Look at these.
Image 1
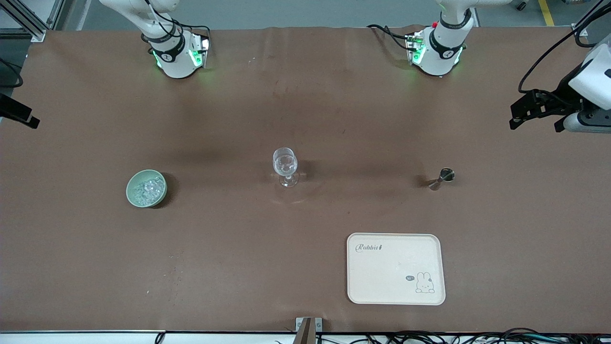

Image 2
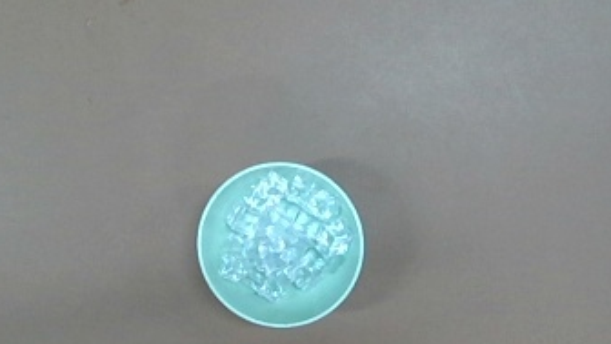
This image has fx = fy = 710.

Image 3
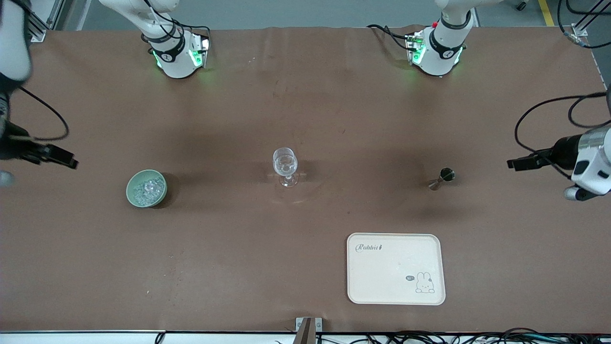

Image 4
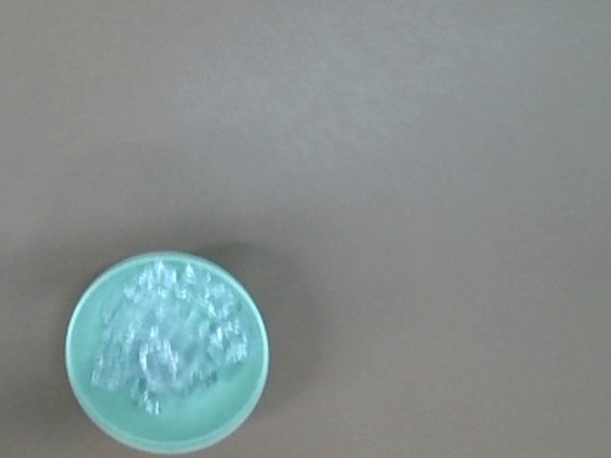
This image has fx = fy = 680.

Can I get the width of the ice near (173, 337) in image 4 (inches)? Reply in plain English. Edge to edge, the ice near (173, 337) in image 4 spans 4.3 in.
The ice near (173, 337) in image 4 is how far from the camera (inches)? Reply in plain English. Looking through the camera, the ice near (173, 337) in image 4 is about 18.6 in away.
